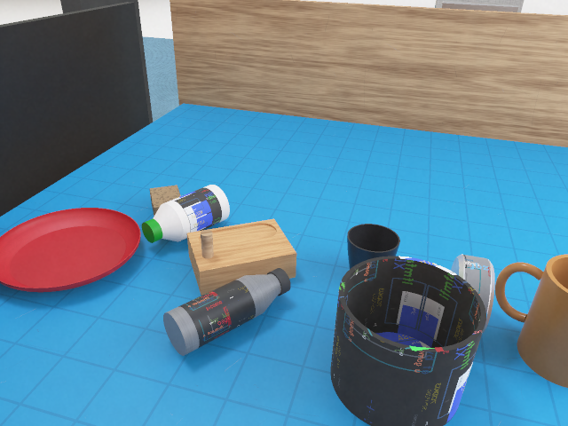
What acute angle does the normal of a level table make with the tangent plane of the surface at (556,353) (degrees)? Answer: 0°
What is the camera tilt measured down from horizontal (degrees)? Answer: 30°
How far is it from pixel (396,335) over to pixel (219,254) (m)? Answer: 0.227 m
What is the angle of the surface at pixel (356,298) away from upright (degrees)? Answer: 0°
